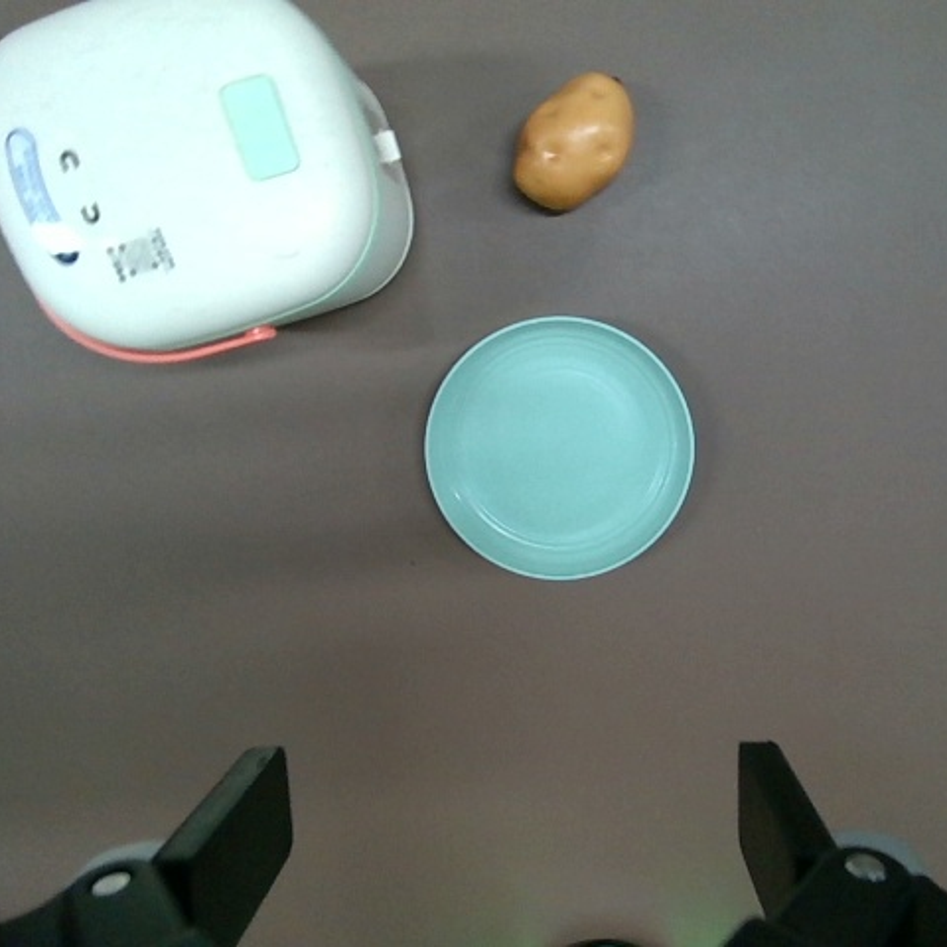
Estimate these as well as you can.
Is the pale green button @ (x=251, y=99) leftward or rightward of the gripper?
left

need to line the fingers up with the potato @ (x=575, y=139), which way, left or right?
right

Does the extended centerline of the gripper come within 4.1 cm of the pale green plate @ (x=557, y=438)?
yes

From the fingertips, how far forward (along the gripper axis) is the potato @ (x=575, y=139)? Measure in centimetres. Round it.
36 cm

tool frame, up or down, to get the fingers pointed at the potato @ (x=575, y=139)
up

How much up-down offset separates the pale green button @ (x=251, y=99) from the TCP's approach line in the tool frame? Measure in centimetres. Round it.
20 cm up

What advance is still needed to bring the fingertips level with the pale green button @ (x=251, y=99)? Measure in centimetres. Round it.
23 cm

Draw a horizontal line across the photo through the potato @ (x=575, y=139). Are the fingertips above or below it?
below

